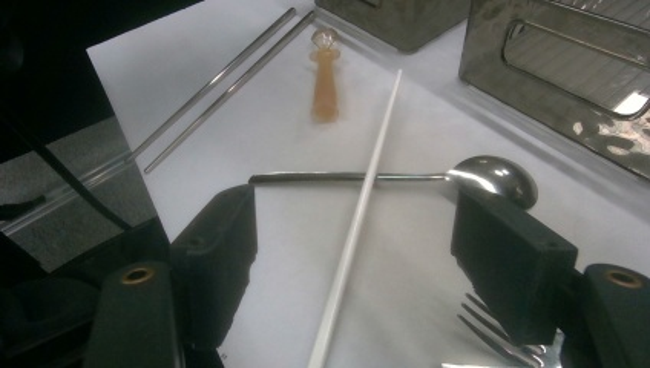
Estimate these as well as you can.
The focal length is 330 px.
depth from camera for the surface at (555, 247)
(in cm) Approximately 6.7 centimeters.
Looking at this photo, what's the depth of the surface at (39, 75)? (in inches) It's about 40.4 inches away.
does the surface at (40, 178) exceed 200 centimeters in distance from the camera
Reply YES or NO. NO
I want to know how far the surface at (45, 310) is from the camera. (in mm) I'd say 250 millimeters.
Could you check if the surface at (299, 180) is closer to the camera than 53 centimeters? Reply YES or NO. YES
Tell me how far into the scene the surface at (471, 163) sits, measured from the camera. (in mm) Somewhere near 202 millimeters.
